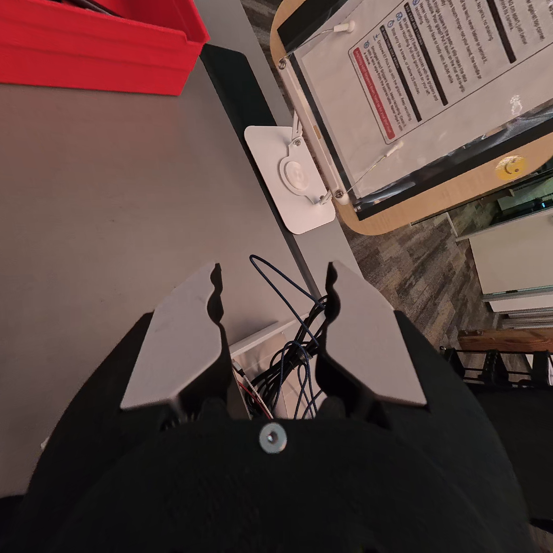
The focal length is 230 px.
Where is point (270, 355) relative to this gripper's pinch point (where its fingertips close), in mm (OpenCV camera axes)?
(-9, 132, 220)

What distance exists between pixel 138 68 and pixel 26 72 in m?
0.113

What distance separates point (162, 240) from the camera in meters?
0.311

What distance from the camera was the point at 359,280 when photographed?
0.357 ft

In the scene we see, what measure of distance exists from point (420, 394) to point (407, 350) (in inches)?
0.59

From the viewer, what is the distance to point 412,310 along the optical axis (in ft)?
6.836

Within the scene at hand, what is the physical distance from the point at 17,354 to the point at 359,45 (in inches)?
19.61

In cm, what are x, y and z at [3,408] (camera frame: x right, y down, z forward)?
(-24.0, 11.5, 20.3)

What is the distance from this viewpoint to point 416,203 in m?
0.303

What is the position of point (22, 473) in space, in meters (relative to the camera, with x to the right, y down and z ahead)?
(-0.220, 0.171, 0.201)

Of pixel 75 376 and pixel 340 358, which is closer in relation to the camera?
pixel 340 358

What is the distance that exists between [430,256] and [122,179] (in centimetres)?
299.3

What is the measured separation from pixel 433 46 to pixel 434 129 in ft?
0.271

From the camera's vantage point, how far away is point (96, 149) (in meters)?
0.289

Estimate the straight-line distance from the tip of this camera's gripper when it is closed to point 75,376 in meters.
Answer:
0.245

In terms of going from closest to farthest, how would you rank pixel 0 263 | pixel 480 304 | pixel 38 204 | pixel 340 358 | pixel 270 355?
pixel 340 358 < pixel 0 263 < pixel 38 204 < pixel 270 355 < pixel 480 304

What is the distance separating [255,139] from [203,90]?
0.113m

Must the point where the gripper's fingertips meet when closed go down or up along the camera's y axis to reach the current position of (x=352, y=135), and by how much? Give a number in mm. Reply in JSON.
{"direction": "up", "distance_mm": 182}

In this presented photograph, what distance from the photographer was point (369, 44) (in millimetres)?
280

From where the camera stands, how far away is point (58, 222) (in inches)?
9.95

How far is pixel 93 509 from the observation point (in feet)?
0.134

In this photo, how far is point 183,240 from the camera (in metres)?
0.327

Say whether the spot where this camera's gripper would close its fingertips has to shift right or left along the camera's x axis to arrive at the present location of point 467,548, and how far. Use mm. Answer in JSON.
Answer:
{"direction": "right", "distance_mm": 32}

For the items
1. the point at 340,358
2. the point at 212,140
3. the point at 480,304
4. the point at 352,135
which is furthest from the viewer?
the point at 480,304

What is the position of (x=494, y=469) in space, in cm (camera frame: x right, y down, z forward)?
(4.6, 4.0, 4.9)

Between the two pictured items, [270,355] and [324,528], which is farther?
[270,355]

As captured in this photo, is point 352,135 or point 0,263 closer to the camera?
point 0,263
